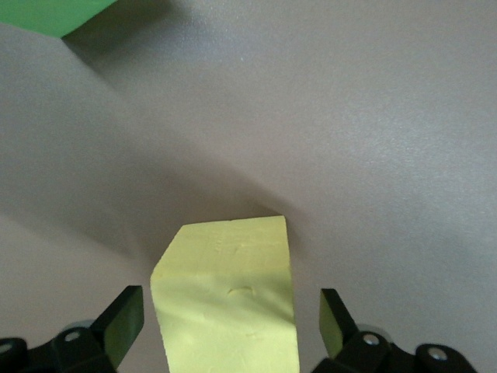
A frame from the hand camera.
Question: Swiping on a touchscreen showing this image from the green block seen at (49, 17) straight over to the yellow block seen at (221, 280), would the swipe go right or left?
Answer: Right.

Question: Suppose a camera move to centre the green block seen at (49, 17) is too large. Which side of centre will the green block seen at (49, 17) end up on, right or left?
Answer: Right.

